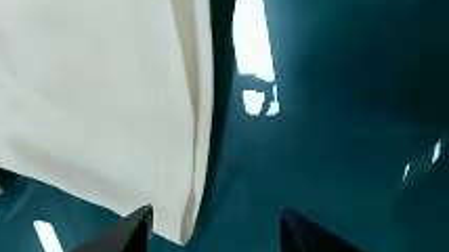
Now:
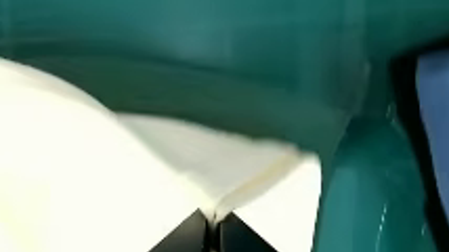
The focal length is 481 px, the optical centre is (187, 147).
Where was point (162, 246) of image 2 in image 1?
on the gripper
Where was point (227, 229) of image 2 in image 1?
on the gripper
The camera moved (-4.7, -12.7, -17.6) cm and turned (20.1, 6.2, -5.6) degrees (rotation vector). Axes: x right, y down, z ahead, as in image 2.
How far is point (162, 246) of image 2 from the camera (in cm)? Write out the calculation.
Match in image 1: it moves with the camera, so can't triangulate
Depth by eye ≈ 12.9 cm
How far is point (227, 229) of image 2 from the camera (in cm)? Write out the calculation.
Match in image 1: it moves with the camera, so can't triangulate
Depth by eye ≈ 14.1 cm
